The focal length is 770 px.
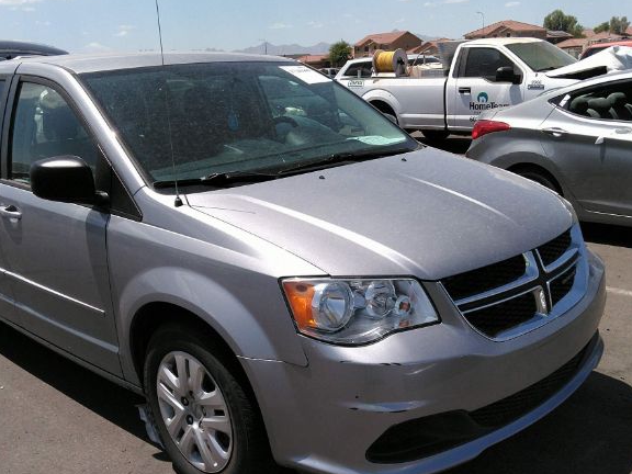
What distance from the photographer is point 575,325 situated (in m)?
3.10

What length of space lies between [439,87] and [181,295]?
9.72m

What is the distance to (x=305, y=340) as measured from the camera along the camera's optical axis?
2.62 meters

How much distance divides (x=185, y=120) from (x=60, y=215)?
747 mm

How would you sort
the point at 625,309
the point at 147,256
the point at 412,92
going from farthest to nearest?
the point at 412,92
the point at 625,309
the point at 147,256

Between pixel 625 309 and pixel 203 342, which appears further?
pixel 625 309

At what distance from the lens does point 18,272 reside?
4.07m

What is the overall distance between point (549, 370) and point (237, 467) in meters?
1.26

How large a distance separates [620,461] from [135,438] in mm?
2250

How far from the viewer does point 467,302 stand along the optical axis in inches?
108

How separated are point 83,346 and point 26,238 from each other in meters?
0.65

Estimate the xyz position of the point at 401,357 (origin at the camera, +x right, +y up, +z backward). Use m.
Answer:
(0.28, -0.40, -2.57)

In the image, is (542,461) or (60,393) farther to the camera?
(60,393)

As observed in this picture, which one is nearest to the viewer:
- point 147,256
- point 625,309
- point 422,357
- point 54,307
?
point 422,357

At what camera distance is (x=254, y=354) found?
8.94 ft

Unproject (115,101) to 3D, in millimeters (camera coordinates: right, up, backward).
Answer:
(-937, 633, -3571)

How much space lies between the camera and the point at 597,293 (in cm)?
334

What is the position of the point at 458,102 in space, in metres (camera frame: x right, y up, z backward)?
(2.14, 2.02, -11.75)

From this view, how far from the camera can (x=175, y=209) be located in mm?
3074

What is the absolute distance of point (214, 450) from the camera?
3050 millimetres

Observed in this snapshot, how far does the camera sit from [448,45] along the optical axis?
12.8 meters

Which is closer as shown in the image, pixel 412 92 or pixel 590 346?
pixel 590 346

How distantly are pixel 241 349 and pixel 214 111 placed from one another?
1469 mm
